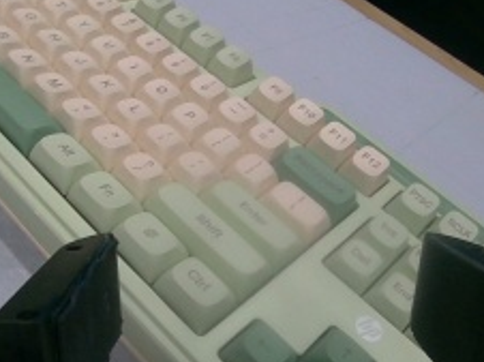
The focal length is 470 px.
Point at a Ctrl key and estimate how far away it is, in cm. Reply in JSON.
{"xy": [191, 288], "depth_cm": 14.6}
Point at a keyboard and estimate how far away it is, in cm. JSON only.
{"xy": [118, 123], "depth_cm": 19.0}
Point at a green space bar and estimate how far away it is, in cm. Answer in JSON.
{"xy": [22, 118], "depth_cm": 17.3}
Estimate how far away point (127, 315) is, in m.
0.149
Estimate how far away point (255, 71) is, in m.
0.239
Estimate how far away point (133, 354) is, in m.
0.156
